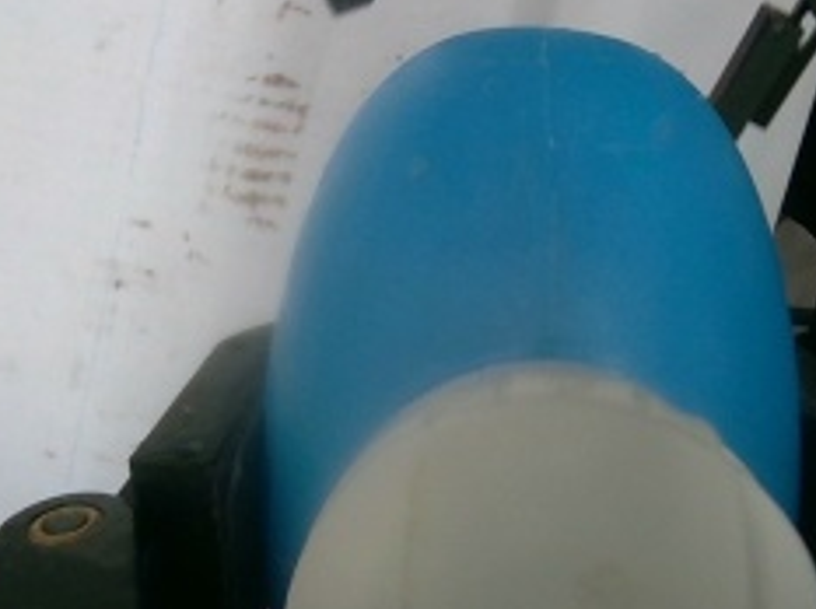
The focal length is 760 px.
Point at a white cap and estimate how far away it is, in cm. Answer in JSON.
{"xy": [555, 593], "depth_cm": 5.5}
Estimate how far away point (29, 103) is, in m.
0.365
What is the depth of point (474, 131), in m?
0.079
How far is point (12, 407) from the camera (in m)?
0.381
